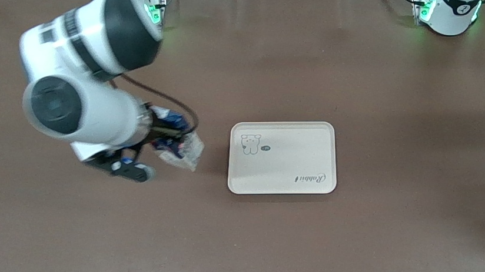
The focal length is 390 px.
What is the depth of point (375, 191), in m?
1.09
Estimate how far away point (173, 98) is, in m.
1.21
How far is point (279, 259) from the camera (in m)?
1.03
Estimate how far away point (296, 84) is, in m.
1.22
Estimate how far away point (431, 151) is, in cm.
112.3
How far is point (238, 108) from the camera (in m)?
1.19
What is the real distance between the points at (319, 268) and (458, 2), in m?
0.87
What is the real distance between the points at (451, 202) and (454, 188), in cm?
4.1
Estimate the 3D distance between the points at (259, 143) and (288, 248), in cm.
31.7
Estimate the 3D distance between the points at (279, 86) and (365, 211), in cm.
46.4
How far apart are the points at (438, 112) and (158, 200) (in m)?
0.86
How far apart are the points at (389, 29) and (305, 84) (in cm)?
34.5
